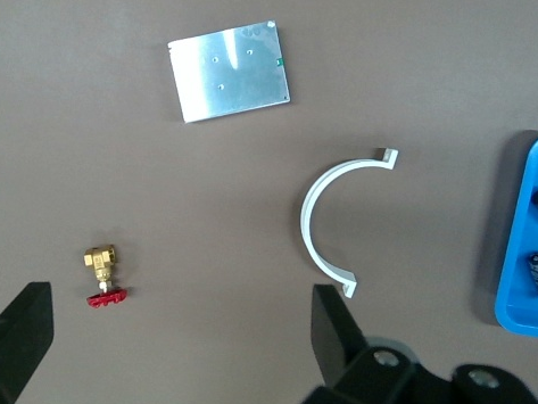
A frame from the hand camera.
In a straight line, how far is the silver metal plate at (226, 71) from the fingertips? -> The distance from the fingertips to the silver metal plate at (226, 71) is 39.2cm.
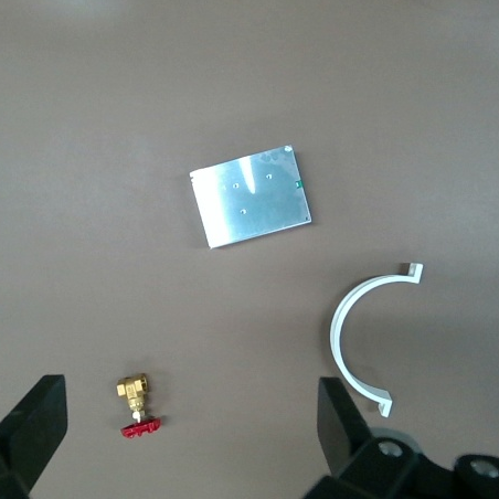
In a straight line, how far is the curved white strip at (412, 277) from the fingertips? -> The distance from the fingertips to the curved white strip at (412, 277) is 44.6cm.
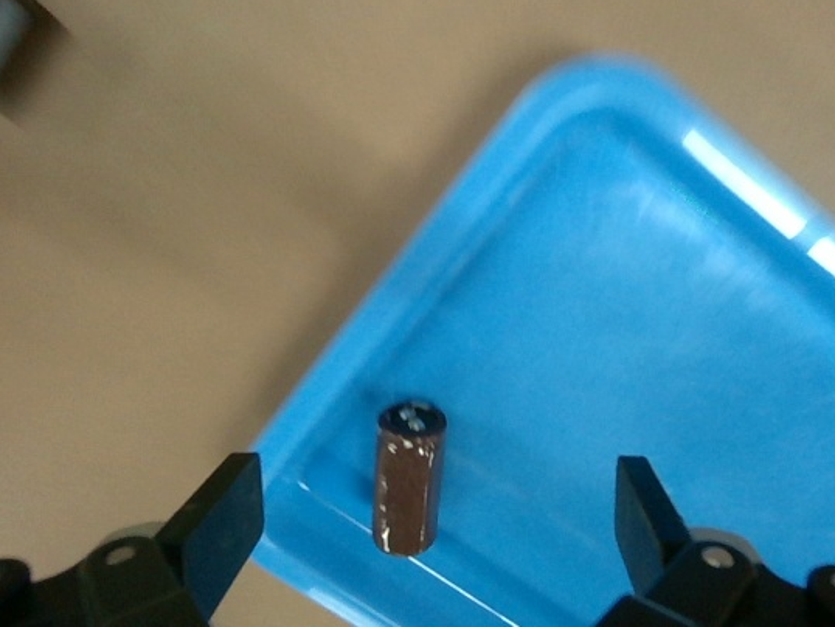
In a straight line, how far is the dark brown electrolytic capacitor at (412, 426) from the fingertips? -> The distance from the fingertips to the dark brown electrolytic capacitor at (412, 426) is 8.7cm.
